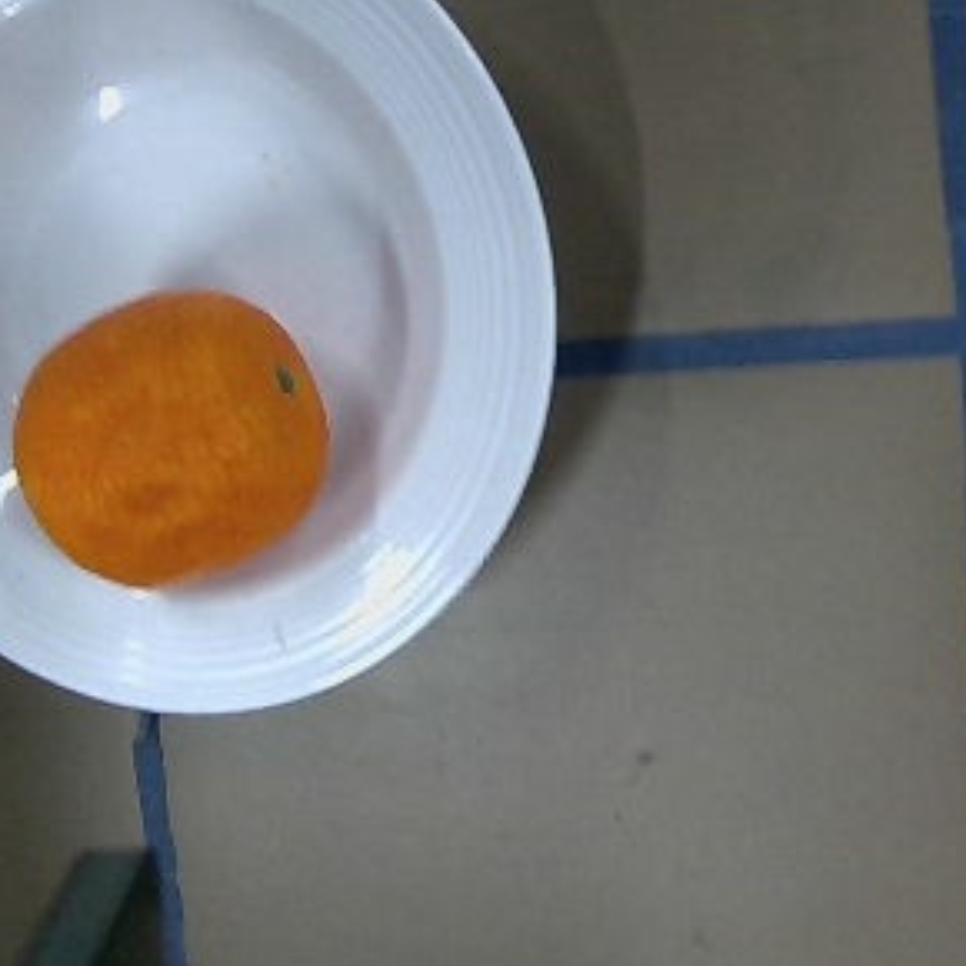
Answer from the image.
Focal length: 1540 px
Operator: Could you work out the distance between the orange located at (174, 431) and the white round plate located at (138, 78)?
Robot: My estimate is 0.106 m.
Operator: Determine the physical width of the orange.
Robot: Maybe 0.074 m.
Operator: Depth of the orange from the viewer?
Robot: Depth: 0.365 m.
